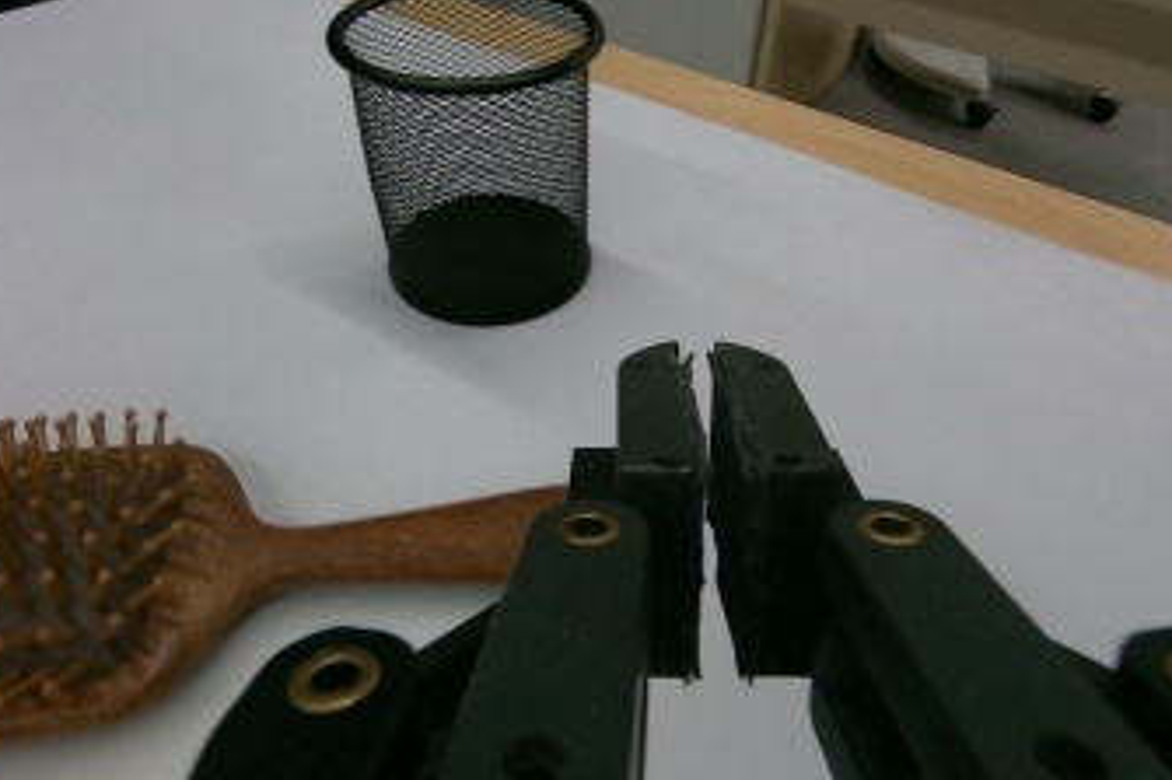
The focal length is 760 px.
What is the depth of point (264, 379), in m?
0.264
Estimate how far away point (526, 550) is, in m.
0.066
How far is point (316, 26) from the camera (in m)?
0.480
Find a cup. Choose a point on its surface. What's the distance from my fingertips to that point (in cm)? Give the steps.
Where the fingertips would meet: at (691, 403), depth ≈ 11.2 cm
Cup: at (470, 152), depth ≈ 24.1 cm
Forward = object depth - fingertip depth = 24.1 - 11.2 = 12.9 cm
Right of the fingertips ≈ -6.0 cm
Down from the fingertips ≈ -7.2 cm
Straight-line distance = √(forward² + right² + down²) = √(12.9² + (-6.0)² + (-7.2)²) = 15.9 cm
